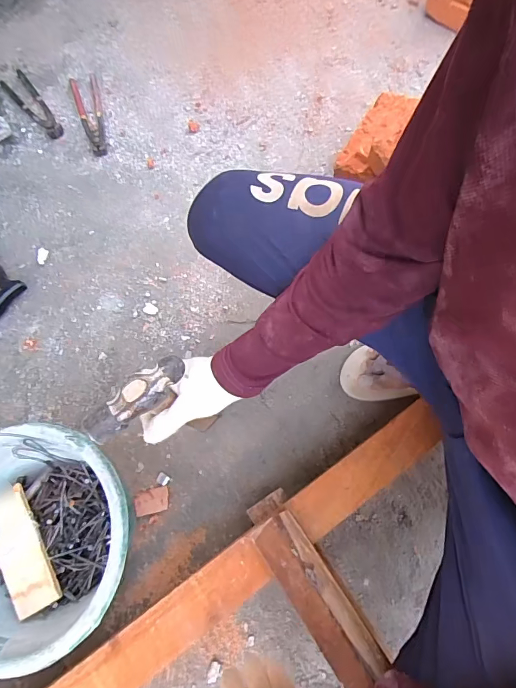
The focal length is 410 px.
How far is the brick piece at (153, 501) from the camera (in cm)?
63.9
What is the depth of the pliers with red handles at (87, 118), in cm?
88.1
